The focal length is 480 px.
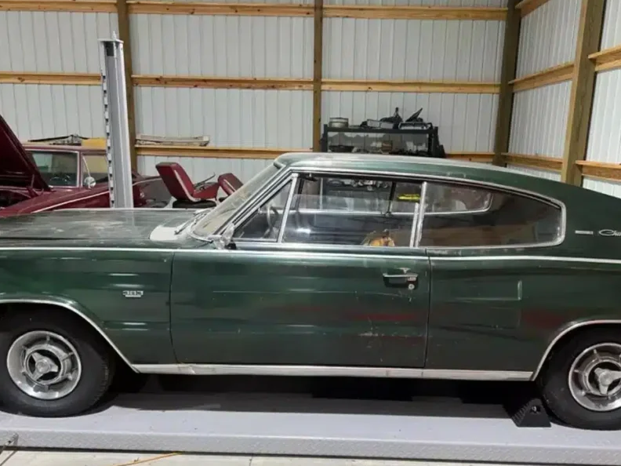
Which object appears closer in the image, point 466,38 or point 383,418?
point 383,418

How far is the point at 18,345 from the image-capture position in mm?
2760

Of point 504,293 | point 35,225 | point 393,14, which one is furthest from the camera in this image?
point 393,14

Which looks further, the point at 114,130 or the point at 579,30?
the point at 579,30

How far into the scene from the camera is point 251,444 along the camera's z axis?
2600 millimetres

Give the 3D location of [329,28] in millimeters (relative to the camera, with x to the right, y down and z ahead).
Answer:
(389, -4068, 9464)

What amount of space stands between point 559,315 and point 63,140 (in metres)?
7.86

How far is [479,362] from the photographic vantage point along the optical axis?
2.59 meters

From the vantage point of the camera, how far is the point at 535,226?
259 centimetres

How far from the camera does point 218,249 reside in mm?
2636

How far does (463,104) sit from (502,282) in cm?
797

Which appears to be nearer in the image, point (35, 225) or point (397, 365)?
point (397, 365)

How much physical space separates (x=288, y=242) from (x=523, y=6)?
8465 millimetres

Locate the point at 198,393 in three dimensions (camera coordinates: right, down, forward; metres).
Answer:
(-0.70, 1.01, 3.05)

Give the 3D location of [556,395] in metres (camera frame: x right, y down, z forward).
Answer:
(1.40, 0.92, 2.65)

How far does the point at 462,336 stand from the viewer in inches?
100

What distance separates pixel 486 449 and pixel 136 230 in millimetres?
2427

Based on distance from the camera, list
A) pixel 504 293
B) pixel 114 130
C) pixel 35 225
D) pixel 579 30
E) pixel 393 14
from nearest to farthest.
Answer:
pixel 504 293
pixel 35 225
pixel 114 130
pixel 579 30
pixel 393 14

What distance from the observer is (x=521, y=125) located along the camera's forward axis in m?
8.81

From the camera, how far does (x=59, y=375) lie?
2.79m

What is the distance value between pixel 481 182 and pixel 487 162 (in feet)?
25.3

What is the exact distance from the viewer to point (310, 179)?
2779 mm

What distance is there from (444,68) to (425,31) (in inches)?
32.3
